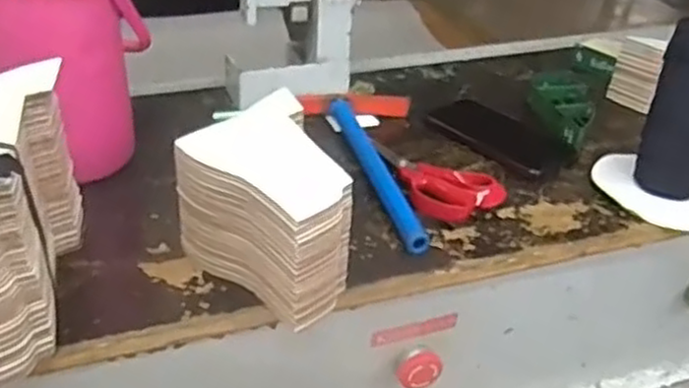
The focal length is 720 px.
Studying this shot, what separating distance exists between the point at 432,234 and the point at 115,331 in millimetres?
272

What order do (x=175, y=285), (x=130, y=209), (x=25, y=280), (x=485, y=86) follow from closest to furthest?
(x=25, y=280) → (x=175, y=285) → (x=130, y=209) → (x=485, y=86)

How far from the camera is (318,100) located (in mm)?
826

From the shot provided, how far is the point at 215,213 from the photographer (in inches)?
21.03

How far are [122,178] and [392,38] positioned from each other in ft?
5.40

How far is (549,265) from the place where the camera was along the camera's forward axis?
635 mm

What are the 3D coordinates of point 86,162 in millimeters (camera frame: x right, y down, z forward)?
(-241, -29, 673)

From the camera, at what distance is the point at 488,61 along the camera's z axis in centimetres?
99.4

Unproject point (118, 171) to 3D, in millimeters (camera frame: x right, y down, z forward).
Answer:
(-221, -22, 706)

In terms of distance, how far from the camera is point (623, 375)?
0.79 meters

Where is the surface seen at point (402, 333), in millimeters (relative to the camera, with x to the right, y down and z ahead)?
(50, 120, 623)

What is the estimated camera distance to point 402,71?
97.0cm

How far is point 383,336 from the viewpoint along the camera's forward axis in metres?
0.61

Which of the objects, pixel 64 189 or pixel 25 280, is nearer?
pixel 25 280

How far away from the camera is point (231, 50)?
1.94 metres

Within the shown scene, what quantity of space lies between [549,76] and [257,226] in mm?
527

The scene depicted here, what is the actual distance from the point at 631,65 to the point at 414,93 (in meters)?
0.26

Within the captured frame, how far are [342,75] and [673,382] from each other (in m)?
0.51

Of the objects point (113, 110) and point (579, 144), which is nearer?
point (113, 110)

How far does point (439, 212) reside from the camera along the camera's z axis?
0.64 metres

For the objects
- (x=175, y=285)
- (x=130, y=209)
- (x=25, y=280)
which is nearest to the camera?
(x=25, y=280)

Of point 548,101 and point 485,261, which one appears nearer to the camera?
point 485,261

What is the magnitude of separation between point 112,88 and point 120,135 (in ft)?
0.16
